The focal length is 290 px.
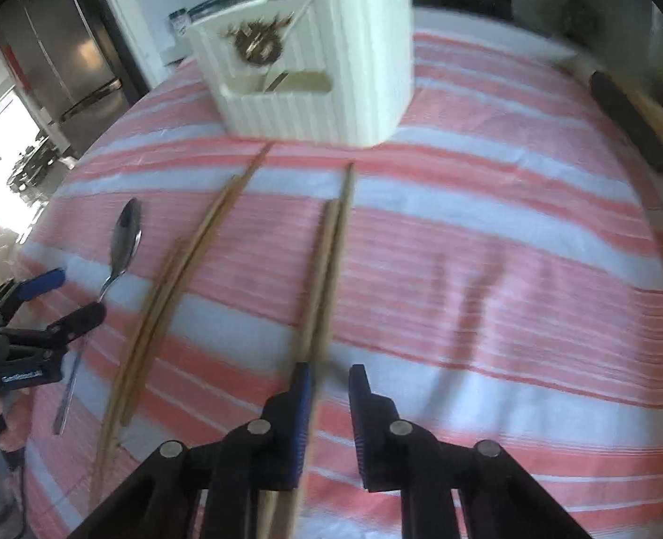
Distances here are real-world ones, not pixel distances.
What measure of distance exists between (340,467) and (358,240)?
11.8 centimetres

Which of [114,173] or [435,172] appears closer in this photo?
[435,172]

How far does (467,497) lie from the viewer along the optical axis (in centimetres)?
5.4

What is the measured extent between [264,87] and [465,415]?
241 mm

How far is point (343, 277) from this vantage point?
0.501ft

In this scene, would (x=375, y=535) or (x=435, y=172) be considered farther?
(x=435, y=172)

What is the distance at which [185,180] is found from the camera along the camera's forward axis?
8.85 inches

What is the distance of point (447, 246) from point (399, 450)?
116 millimetres

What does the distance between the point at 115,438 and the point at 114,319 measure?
0.275ft

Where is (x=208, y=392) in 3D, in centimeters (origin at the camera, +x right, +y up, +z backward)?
(-6.4, -6.2, -12.9)

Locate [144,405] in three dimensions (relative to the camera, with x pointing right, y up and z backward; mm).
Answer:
(-109, -76, -127)

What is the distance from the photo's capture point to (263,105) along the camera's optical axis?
0.649 ft

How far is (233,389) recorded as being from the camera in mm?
129

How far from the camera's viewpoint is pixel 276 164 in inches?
8.27

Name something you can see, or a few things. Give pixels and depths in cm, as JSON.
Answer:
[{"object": "spoon", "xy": [122, 247], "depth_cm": 18.0}, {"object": "holder", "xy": [315, 73], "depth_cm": 16.2}]

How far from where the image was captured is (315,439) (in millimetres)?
113

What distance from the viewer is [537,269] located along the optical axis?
5.41 inches

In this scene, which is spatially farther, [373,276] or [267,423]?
[373,276]
